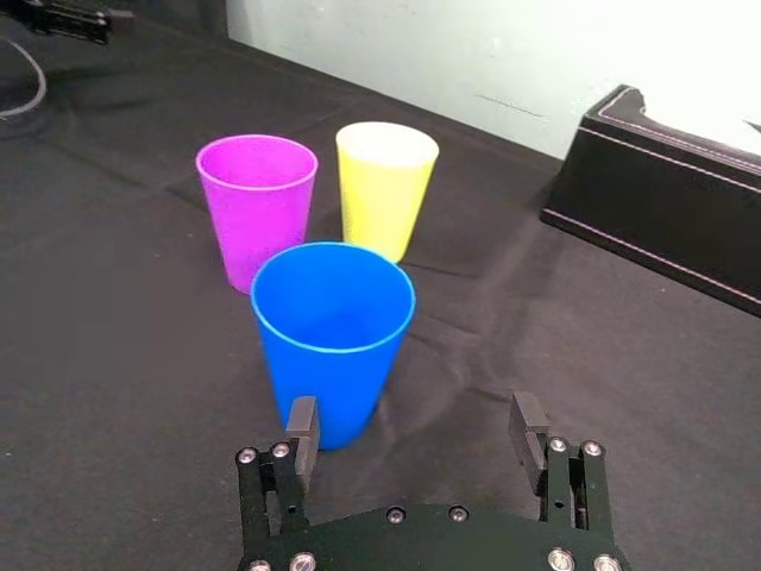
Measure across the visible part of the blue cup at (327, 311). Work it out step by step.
Physical span ~ 8.7 cm
Endpoints: (282, 421), (355, 246)
Span in pixels = sqrt((355 - 282)**2 + (421 - 246)**2) = 190 px
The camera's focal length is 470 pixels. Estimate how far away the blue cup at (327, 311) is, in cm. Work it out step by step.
Depth = focal length * physical span / span in pixels = 470 * 8.7 / 190 = 21.5 cm
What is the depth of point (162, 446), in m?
0.21
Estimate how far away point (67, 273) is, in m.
0.28
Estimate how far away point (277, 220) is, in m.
0.25
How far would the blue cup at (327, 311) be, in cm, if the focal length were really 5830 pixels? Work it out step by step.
Depth = focal length * physical span / span in pixels = 5830 * 8.7 / 190 = 267.0 cm
